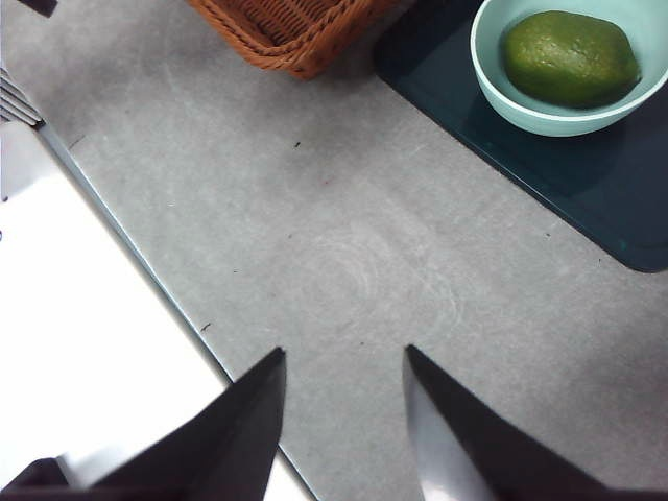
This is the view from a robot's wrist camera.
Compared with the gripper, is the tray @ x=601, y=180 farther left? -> No.
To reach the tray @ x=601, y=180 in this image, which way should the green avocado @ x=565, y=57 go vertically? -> Down.
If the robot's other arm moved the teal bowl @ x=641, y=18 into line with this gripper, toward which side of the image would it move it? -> Left.
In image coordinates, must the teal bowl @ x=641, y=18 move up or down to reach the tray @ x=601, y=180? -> Down.
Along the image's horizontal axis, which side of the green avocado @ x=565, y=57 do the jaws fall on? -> Left.
